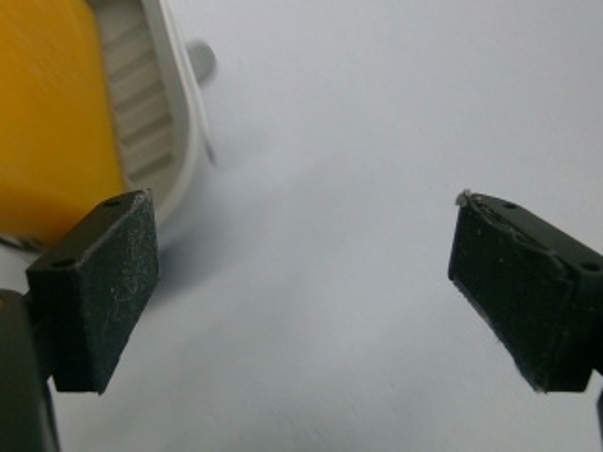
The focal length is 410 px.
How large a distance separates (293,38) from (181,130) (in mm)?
114

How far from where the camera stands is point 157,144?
6.24 inches

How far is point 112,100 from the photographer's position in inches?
6.53

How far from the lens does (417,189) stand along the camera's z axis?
21.1 centimetres

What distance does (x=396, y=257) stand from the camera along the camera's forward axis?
0.195 metres

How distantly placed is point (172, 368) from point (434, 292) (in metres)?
0.119

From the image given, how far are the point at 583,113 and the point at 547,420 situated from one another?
0.175 meters

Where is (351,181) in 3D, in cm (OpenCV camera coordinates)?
(2.5, -2.2, 20.6)

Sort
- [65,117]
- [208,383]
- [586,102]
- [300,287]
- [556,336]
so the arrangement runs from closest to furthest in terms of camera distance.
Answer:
[556,336]
[65,117]
[208,383]
[300,287]
[586,102]

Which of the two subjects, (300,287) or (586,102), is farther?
(586,102)

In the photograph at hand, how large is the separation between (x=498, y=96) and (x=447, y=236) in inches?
3.90

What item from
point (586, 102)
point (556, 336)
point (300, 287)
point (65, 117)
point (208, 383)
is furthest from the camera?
point (586, 102)

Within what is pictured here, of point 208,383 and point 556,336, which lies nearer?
point 556,336

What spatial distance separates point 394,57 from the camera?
0.797 feet

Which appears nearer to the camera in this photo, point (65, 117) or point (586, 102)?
point (65, 117)

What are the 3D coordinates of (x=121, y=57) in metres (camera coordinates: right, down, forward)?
(-0.078, -0.073, 0.172)

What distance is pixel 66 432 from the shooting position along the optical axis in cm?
14.6

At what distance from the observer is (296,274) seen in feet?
0.603

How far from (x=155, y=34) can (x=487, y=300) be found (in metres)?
0.165

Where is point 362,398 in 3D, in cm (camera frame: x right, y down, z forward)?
(2.5, 7.0, 16.8)

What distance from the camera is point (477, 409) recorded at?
17.4 cm

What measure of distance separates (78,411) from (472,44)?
0.284 m

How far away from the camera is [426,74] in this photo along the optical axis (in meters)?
0.241
